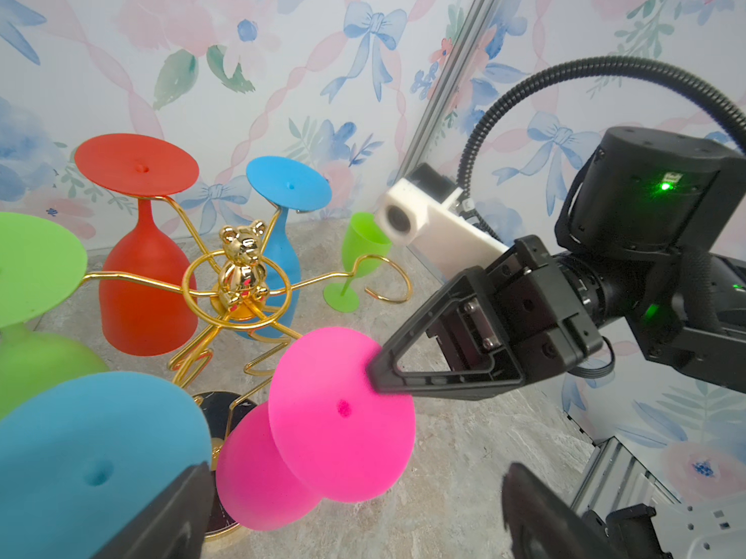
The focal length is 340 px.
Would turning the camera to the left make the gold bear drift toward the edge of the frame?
no
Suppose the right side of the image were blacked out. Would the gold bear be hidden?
no
